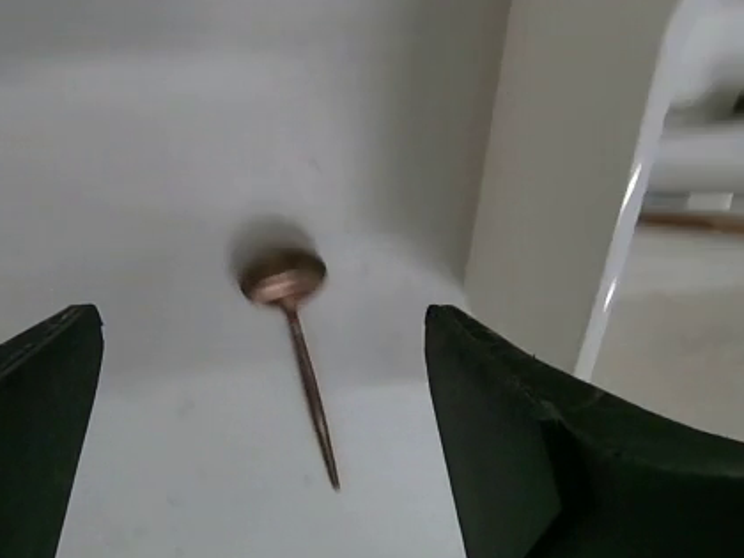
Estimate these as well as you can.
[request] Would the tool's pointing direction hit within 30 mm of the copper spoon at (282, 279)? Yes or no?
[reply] no
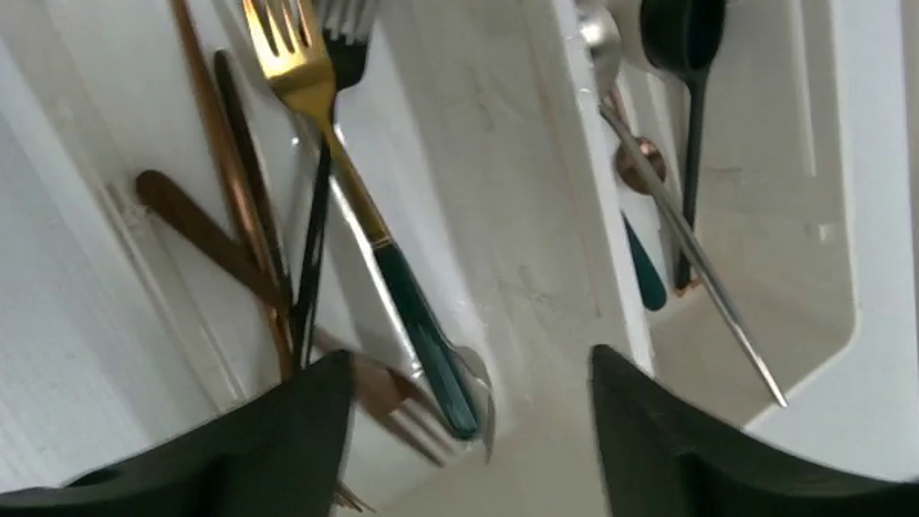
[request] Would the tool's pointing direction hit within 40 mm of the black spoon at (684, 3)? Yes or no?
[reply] no
